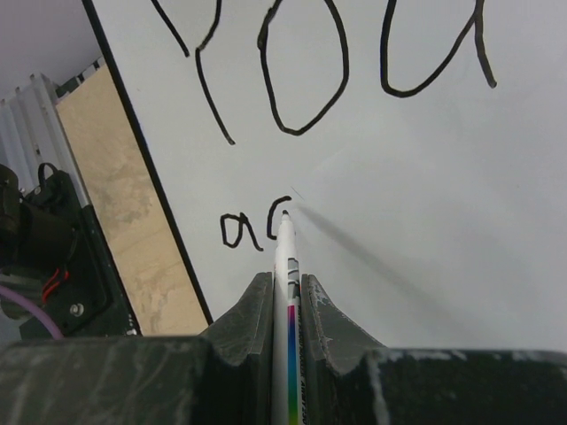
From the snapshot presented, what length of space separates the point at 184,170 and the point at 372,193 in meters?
0.105

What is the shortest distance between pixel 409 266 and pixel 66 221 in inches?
15.23

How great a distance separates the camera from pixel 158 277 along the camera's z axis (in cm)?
39.0

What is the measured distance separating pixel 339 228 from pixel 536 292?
0.349ft

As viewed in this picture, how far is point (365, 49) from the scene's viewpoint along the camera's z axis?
0.527 ft

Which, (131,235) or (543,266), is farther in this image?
(131,235)

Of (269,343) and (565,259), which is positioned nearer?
(269,343)

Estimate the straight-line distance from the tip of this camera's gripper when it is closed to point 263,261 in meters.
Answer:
0.092

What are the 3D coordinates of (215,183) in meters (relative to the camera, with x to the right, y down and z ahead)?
(-0.038, -0.016, 0.219)

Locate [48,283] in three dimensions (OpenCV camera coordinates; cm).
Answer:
(-25.4, 7.7, 41.8)

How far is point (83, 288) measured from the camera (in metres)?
0.404

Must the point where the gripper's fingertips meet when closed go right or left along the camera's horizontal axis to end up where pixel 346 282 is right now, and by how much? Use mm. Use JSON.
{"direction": "right", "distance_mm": 35}

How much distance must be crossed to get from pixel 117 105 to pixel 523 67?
18.49 inches

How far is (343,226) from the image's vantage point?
0.208m

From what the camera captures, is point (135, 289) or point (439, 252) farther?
point (135, 289)

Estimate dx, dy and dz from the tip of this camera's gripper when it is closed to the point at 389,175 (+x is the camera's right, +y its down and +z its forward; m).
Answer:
(0.049, -0.046, 0.038)

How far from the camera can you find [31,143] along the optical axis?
0.529 meters

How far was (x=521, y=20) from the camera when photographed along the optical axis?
0.140 metres

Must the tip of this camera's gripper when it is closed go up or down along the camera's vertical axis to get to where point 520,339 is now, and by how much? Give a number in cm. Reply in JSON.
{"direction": "down", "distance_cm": 4.2}

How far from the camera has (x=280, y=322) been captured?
0.097 meters

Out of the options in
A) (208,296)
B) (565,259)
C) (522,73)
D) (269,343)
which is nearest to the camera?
(269,343)

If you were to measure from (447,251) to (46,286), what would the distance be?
41.2cm

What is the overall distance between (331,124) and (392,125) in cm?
2.8

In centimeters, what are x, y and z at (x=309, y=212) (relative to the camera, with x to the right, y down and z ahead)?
(1.4, 0.0, 21.1)

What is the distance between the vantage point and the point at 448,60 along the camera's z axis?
0.503 ft

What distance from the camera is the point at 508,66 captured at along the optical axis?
148mm

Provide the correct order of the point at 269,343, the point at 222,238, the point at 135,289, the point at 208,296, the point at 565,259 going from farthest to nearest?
the point at 135,289 → the point at 208,296 → the point at 222,238 → the point at 565,259 → the point at 269,343
